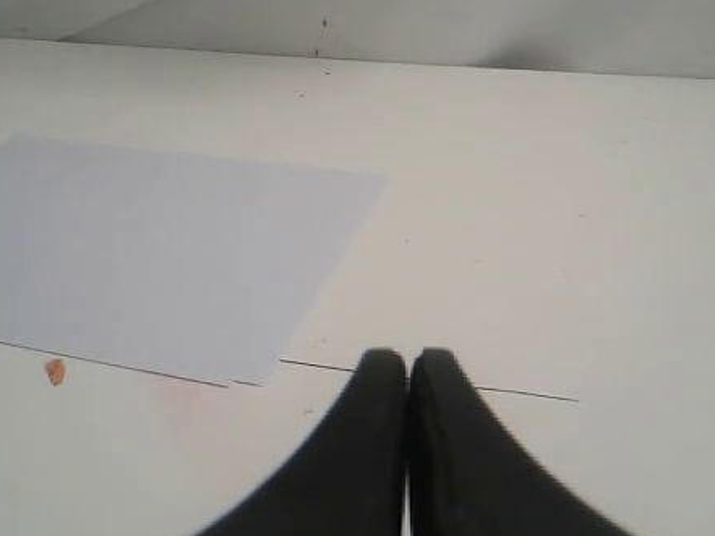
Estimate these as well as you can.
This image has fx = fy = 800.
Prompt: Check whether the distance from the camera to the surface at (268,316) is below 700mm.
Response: Yes

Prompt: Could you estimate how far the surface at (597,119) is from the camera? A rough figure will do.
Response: Approx. 606mm

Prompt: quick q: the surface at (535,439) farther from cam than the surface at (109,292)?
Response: No

